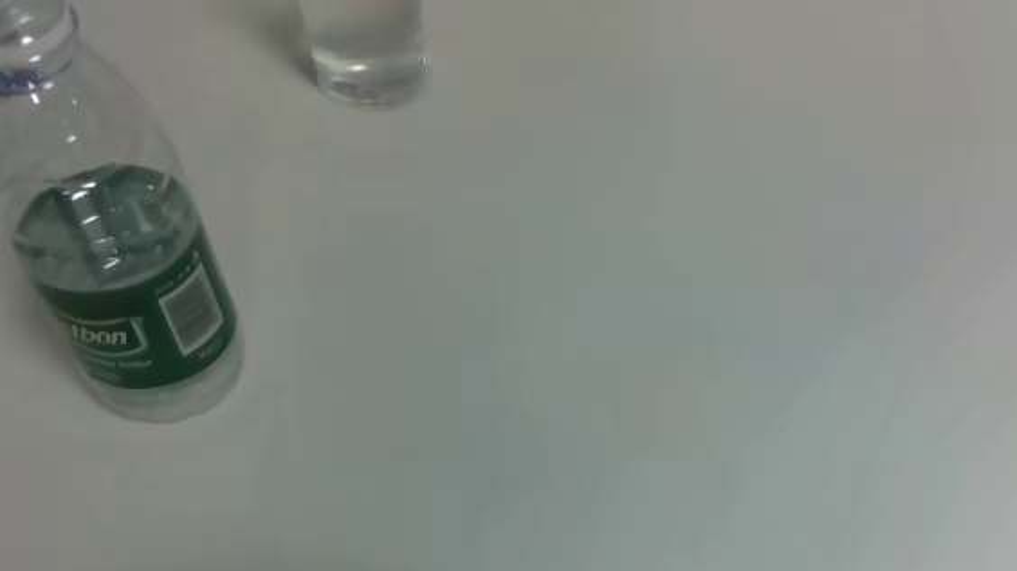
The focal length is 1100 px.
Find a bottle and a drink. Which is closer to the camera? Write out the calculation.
Bottle: pixel (101, 220), depth: about 33.2 cm
Drink: pixel (366, 40), depth: about 50.7 cm
Comparison: 33.2 < 50.7
Answer: bottle
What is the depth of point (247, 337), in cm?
43.8
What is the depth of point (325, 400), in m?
0.423
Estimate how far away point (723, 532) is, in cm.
40.4
